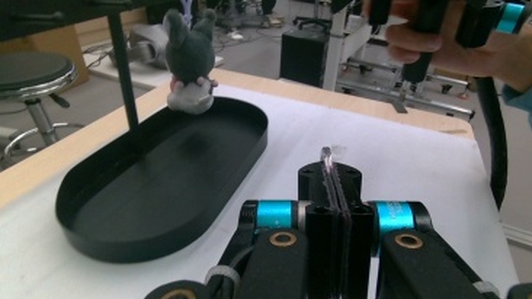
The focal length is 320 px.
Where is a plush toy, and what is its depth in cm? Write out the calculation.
Position in the image: (191, 54)
Endpoints: (166, 61), (214, 61)
Apparent size = 214 - 166 = 48 px
Actual size: about 5.9 cm
Depth = focal length * actual size / apparent size = 320 * 5.9 / 48 = 39.3 cm
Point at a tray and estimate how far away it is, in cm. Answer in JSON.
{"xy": [143, 195], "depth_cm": 34.4}
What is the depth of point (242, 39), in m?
3.028
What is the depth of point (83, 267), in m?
0.270
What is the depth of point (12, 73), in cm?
98.7
